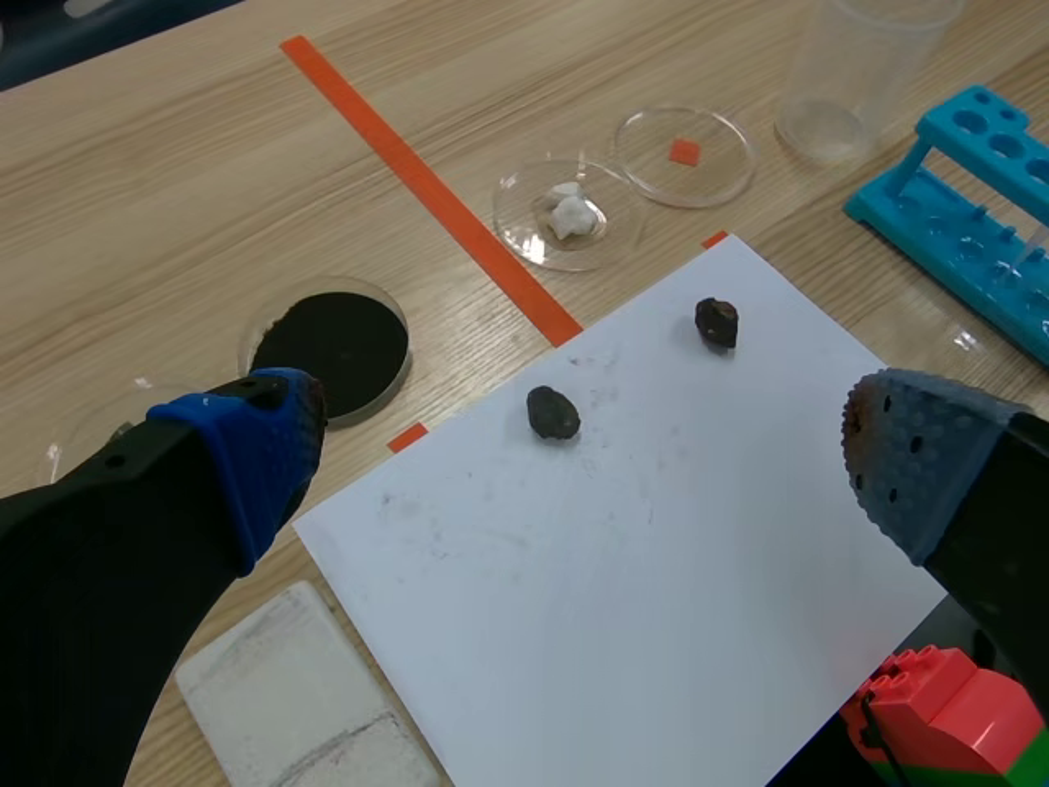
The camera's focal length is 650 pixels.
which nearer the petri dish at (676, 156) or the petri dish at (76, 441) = petri dish at (76, 441)
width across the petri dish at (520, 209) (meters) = 0.09
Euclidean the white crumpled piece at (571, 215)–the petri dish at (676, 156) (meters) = 0.10
